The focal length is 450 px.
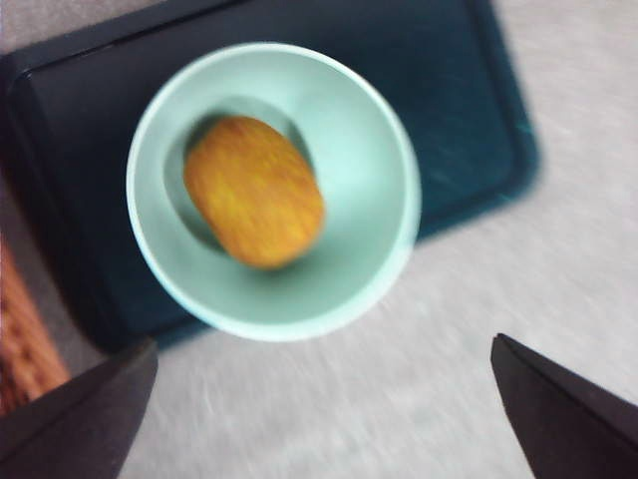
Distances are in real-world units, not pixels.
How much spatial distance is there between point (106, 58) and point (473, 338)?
25.4cm

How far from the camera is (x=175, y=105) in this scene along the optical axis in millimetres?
194

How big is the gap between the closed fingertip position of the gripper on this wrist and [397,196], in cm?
10.4

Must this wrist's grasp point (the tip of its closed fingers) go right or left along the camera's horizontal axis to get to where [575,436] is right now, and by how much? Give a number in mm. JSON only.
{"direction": "right", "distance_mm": 47}

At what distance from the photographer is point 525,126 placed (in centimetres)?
26.1

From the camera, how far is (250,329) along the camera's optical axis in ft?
0.645

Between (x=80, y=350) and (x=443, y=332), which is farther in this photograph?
(x=443, y=332)

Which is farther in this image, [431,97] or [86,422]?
[431,97]

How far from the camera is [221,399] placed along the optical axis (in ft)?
0.838

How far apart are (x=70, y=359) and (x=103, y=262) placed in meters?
0.053

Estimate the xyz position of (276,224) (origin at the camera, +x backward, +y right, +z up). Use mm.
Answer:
(-206, -23, 7)

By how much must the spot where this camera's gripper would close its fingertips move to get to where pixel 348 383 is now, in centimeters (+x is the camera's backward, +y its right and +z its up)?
(-14.2, 1.2, -5.4)

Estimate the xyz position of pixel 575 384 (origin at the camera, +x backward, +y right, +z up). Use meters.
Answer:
(-0.092, 0.050, -0.029)

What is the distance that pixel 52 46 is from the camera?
223 millimetres

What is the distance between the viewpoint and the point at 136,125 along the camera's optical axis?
0.234 metres

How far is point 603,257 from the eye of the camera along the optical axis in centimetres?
28.3

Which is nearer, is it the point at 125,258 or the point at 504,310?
the point at 125,258

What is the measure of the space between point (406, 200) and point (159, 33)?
0.500 feet

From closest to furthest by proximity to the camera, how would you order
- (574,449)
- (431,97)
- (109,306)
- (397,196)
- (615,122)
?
(574,449) → (397,196) → (109,306) → (431,97) → (615,122)

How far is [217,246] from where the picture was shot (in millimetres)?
229

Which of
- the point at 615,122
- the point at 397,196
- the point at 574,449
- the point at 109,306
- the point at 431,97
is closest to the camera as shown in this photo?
the point at 574,449

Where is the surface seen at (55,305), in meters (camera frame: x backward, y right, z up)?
(-0.230, -0.137, -0.033)

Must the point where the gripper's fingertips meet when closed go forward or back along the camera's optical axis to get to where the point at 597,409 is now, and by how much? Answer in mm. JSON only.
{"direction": "back", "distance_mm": 40}

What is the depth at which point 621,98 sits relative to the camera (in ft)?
0.906

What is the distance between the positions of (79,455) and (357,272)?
14.1cm

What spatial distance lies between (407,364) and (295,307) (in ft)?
0.314

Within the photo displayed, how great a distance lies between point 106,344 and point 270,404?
0.094 m
